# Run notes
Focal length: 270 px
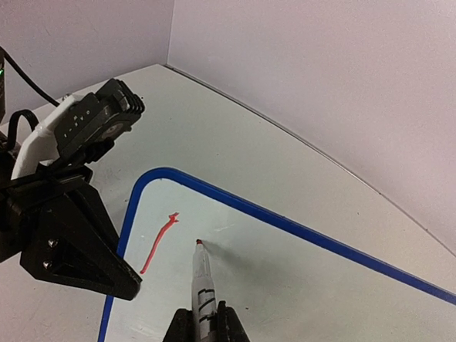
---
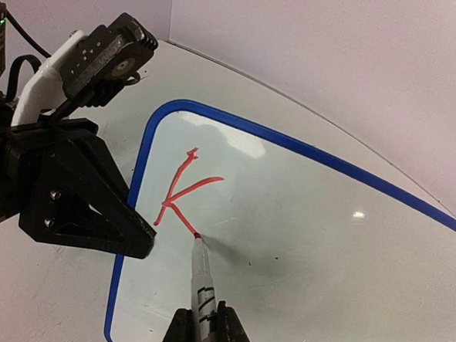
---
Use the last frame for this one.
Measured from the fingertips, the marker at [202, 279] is 1.8 cm away.
